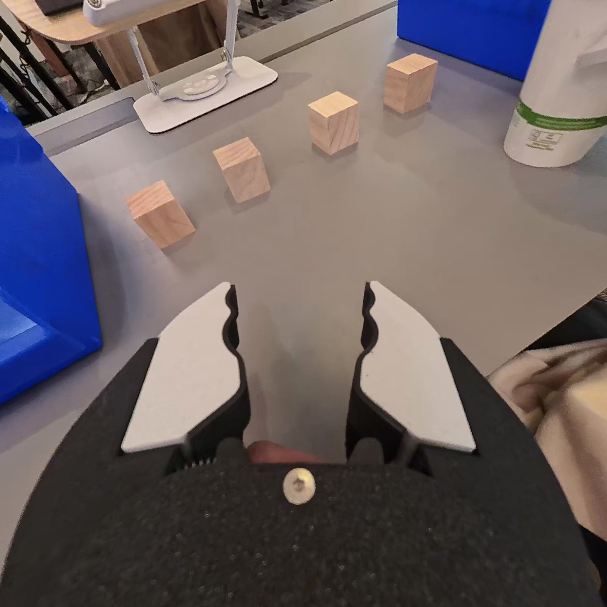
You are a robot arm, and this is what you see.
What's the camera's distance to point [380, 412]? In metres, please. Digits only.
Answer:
0.066
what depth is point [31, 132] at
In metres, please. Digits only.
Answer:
0.480
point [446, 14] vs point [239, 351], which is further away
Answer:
point [446, 14]
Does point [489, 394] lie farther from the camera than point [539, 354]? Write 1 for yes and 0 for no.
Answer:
0
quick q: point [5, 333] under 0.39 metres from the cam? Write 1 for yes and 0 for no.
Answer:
1
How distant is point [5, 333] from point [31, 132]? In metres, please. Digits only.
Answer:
0.481
